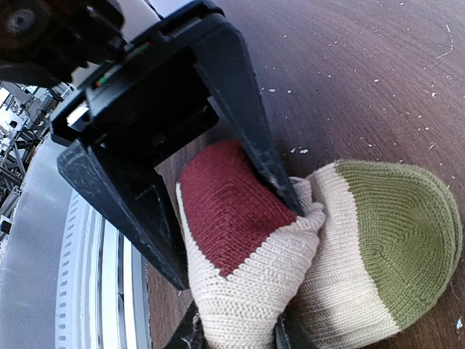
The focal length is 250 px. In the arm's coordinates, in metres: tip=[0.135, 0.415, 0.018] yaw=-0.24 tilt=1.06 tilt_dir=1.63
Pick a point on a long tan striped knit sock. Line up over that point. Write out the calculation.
Long tan striped knit sock: at (251, 249)
Going straight down, the gripper lands at: (258, 305)
Error right in the picture ≈ 0.019 m (measured in the arm's xy plane; from this camera angle, the point appears left of the landing spot)
Error up in the picture ≈ 0.016 m
Picture right, in the arm's axes = (cos(yaw), sin(yaw)) = (cos(-0.24), sin(-0.24)) = (0.971, -0.238)
Picture up, in the arm's axes = (-sin(yaw), cos(yaw)) = (0.238, 0.971)
Move = error right · picture right + error up · picture up = 0.019 · (0.971, -0.238) + 0.016 · (0.238, 0.971) = (0.022, 0.011) m
New position = tip + move = (0.135, 0.415) + (0.022, 0.011) = (0.157, 0.426) m
Length of the move = √(0.022² + 0.011²) = 0.025 m
Lined up before the move (within 0.02 m)? 0.025 ≥ 0.02, so no
